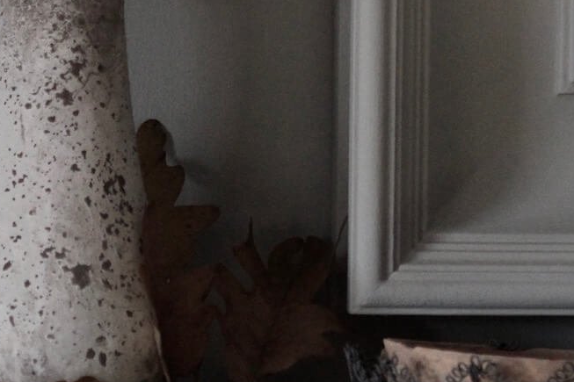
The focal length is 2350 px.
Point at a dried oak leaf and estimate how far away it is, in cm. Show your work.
Location: (173, 256)
Edge pixels: (156, 121), (189, 374)
Span in pixels = √((189 - 156)² + (374 - 121)²) = 255 px
Real span ≈ 10.3 cm
Distance from the camera = focal length × real span / span in pixels = 2350 × 10.3 / 255 = 94.9 cm
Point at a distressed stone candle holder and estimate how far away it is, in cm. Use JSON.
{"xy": [54, 90], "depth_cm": 93.3}
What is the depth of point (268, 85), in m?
1.024
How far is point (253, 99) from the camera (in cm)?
102.4
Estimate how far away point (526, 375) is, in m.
0.879
